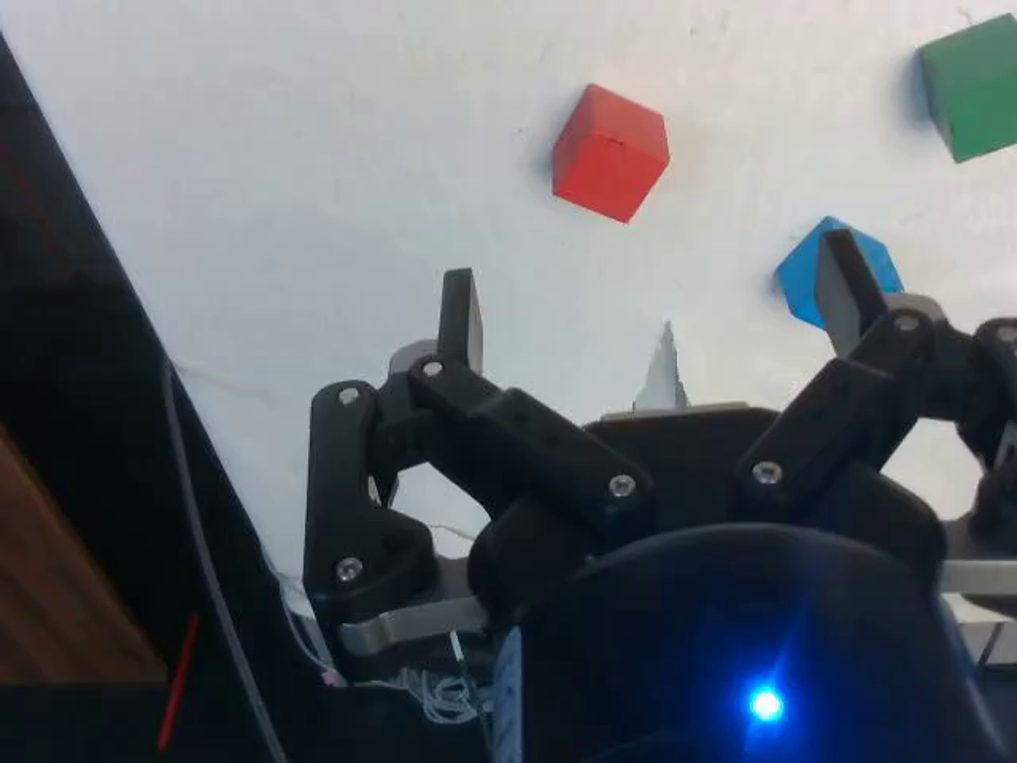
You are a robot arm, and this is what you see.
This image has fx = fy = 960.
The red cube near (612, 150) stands 5.2 cm high.
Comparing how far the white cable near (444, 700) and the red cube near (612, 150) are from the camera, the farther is the white cable.
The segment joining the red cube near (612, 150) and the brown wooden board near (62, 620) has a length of 85.5 cm.
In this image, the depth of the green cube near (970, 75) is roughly 50.7 cm.
